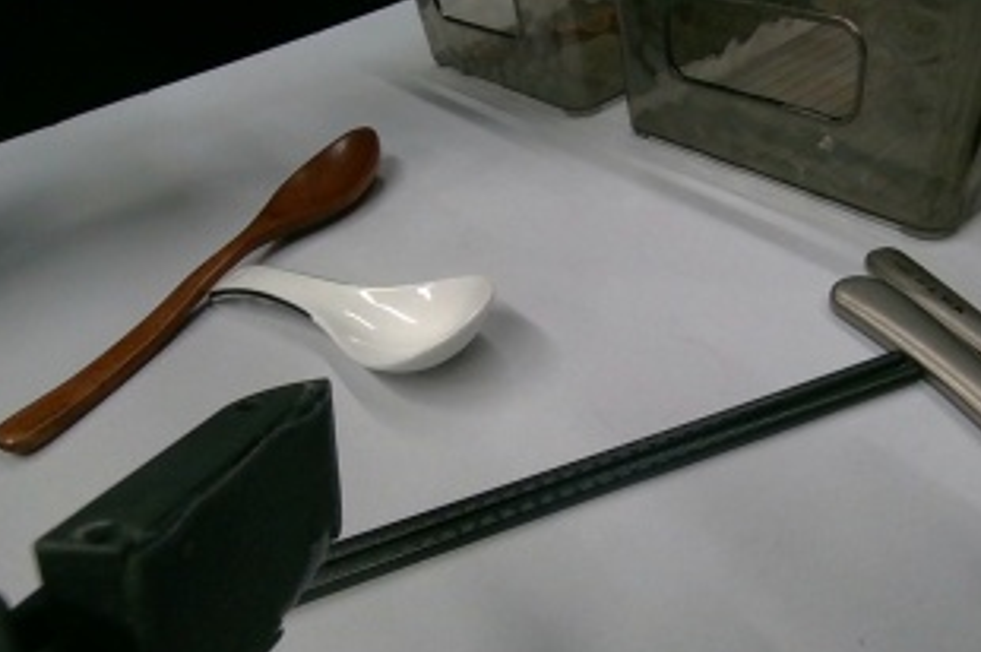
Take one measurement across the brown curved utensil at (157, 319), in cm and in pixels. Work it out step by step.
Actual size ≈ 17.5 cm
Endpoints: (0, 446), (378, 144)
Size in the image = √((378 - 0)² + (446 - 144)²) = 484 px
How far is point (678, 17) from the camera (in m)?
0.247
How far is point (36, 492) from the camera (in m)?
0.203
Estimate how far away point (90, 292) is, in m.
0.285
